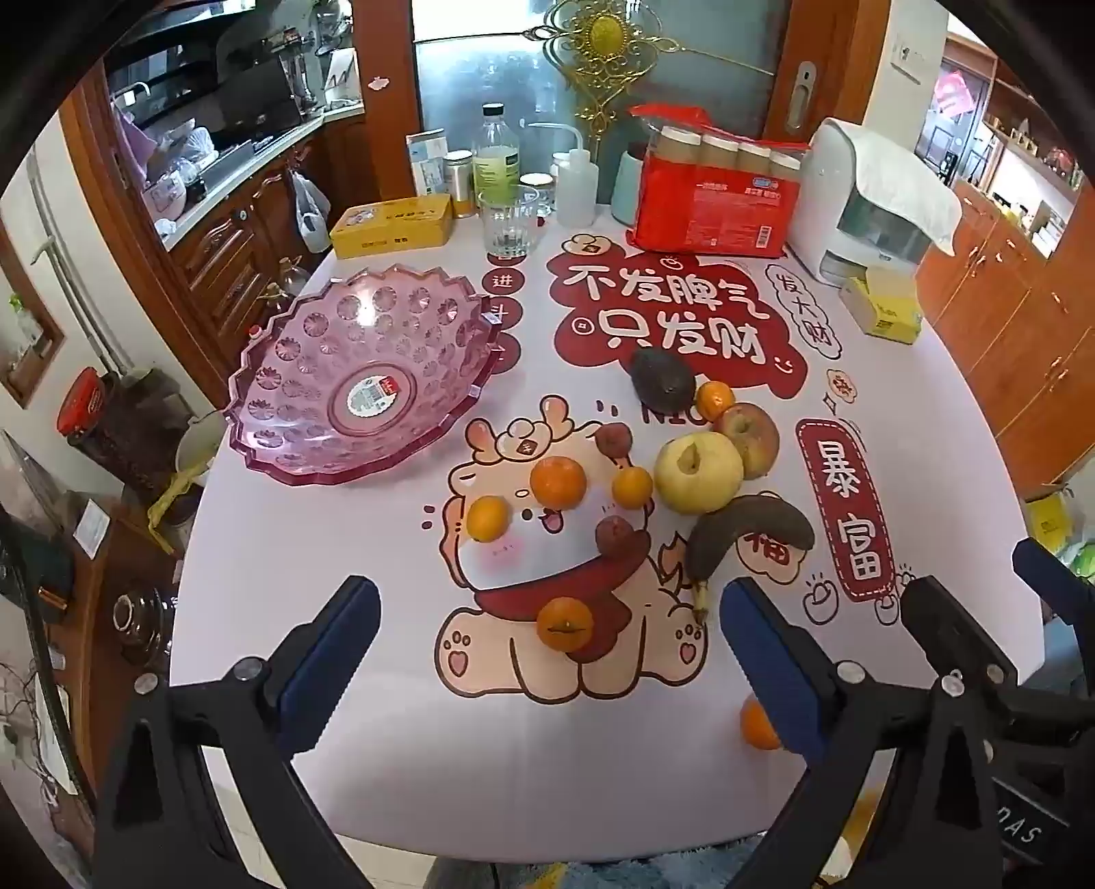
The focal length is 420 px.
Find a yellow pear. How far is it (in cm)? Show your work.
Pixel: (697, 470)
Endpoints: (689, 435), (708, 512)
Apparent size = √((708 - 689)² + (512 - 435)²) = 79 px
Real size ≈ 6.3 cm
Depth = focal length × real size / apparent size = 420 × 6.3 / 79 = 33.5 cm
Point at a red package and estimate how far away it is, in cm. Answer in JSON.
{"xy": [693, 208], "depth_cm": 49.0}
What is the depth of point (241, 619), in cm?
28.4
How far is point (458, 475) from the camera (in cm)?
36.2
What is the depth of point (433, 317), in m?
0.417
